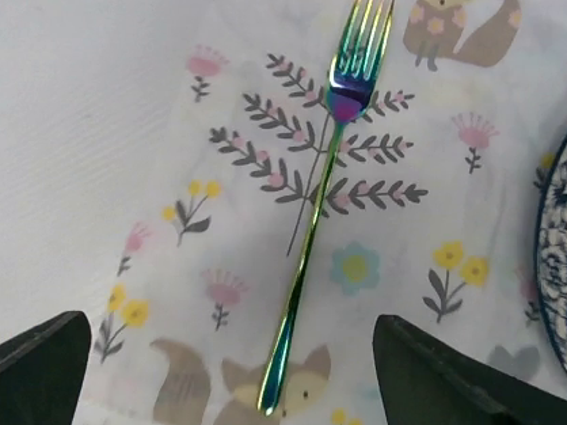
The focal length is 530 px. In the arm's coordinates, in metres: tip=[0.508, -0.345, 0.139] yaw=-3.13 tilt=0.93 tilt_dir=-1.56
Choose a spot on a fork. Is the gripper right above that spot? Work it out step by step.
Fork: pixel (354, 71)
Where the gripper would land: (242, 309)
Error right in the picture ~ 0.056 m
Error up in the picture ~ 0.118 m
Picture right, in the arm's axes = (cos(yaw), sin(yaw)) = (cos(-3.13), sin(-3.13)) = (-1.000, -0.012)
Picture up, in the arm's axes = (-sin(yaw), cos(yaw)) = (0.012, -1.000)
Move = error right * picture right + error up * picture up = 0.056 * (-1.000, -0.012) + 0.118 * (0.012, -1.000) = (-0.055, -0.119) m
Goal = tip + move = (0.508, -0.345) + (-0.055, -0.119) = (0.453, -0.464) m
Length of the move = sqrt((-0.055)**2 + (-0.119)**2) = 0.131 m
Lined up (within 0.02 m)? 0.131 >= 0.02, so no
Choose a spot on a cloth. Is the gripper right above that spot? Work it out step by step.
Cloth: pixel (514, 25)
Where the gripper would land: (242, 309)
Error right in the picture ~ 0.137 m
Error up in the picture ~ 0.141 m
Picture right, in the arm's axes = (cos(yaw), sin(yaw)) = (cos(-3.13), sin(-3.13)) = (-1.000, -0.012)
Picture up, in the arm's axes = (-sin(yaw), cos(yaw)) = (0.012, -1.000)
Move = error right * picture right + error up * picture up = 0.137 * (-1.000, -0.012) + 0.141 * (0.012, -1.000) = (-0.135, -0.143) m
Goal = tip + move = (0.508, -0.345) + (-0.135, -0.143) = (0.373, -0.488) m
Length of the move = sqrt((-0.135)**2 + (-0.143)**2) = 0.197 m
Lined up (within 0.02 m)? 0.197 >= 0.02, so no
